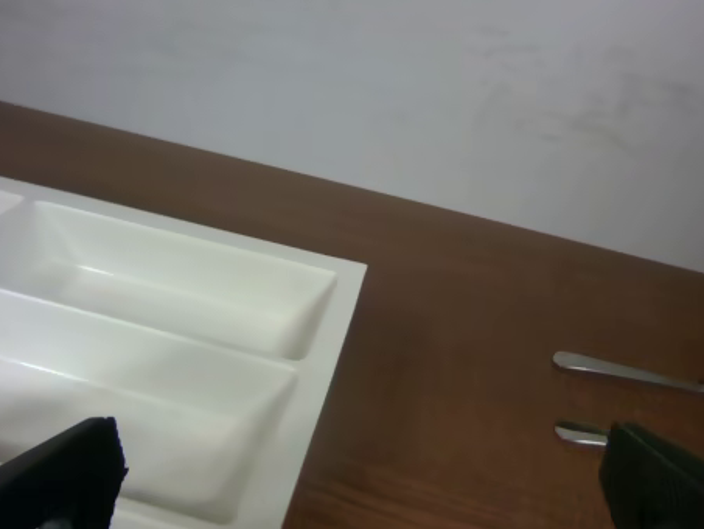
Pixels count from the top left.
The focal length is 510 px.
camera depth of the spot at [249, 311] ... 391 millimeters
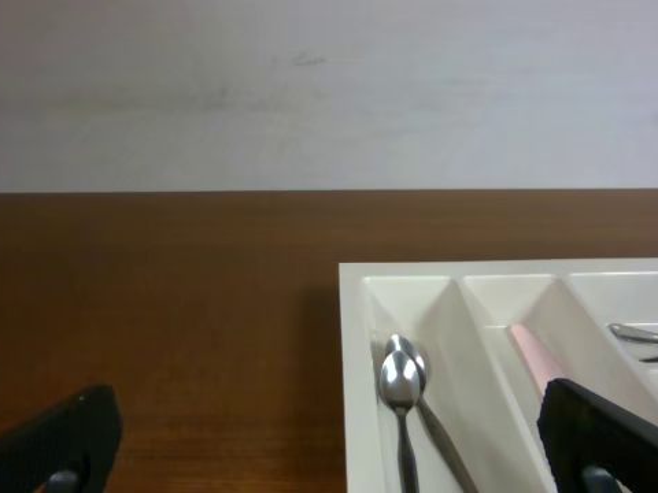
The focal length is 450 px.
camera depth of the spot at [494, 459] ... 242 millimeters
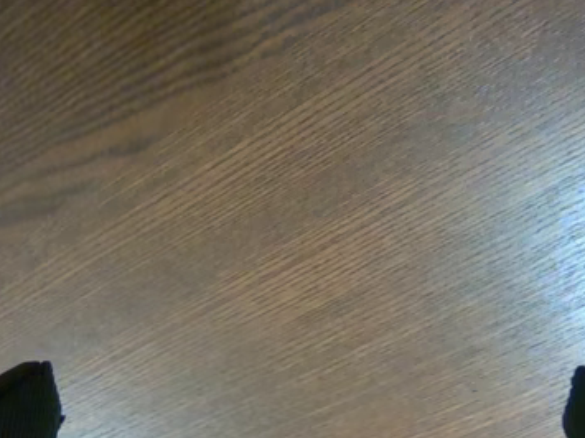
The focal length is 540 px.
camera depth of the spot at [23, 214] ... 241 millimeters
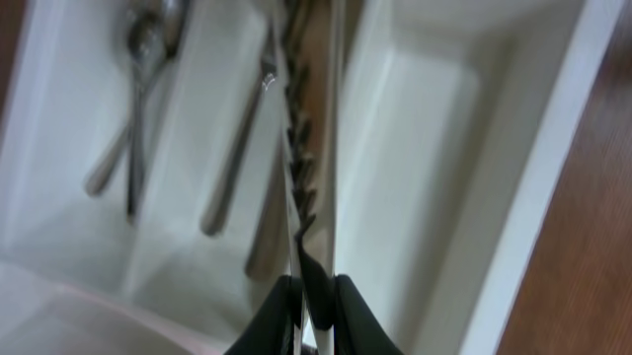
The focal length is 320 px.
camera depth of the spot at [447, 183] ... 208 millimeters
